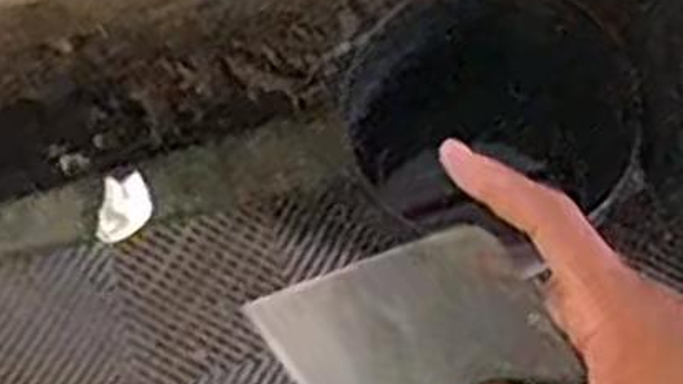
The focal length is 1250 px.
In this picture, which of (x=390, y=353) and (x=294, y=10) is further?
(x=294, y=10)

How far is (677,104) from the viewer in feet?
5.17

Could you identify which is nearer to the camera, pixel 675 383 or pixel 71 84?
pixel 675 383

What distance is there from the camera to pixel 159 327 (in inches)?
61.39

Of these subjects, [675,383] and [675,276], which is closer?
[675,383]

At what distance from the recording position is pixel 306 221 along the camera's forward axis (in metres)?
1.60

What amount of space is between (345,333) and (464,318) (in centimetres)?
4.6

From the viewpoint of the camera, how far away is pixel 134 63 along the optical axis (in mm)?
1802

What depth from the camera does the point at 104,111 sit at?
1844 millimetres

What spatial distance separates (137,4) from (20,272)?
38.9 centimetres

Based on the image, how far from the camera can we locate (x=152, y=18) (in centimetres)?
174.7

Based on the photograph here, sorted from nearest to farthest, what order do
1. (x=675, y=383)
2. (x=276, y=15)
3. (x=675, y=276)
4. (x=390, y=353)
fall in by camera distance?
(x=675, y=383) → (x=390, y=353) → (x=675, y=276) → (x=276, y=15)

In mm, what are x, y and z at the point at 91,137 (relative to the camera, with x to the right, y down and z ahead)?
(-360, -79, 1866)

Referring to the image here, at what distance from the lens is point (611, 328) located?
42.6 cm

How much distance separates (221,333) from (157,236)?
5.92 inches

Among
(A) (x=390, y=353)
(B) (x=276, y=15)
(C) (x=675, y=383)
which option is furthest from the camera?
(B) (x=276, y=15)

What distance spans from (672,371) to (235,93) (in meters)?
1.48

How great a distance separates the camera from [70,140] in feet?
6.09

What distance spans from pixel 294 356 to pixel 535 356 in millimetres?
92

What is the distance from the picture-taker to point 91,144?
186.6 cm

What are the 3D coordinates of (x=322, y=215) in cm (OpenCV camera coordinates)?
(-2.3, 3.0, 159.7)

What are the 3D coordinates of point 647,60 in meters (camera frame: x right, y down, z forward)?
(0.402, -0.174, 1.614)

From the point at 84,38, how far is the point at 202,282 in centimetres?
40.1
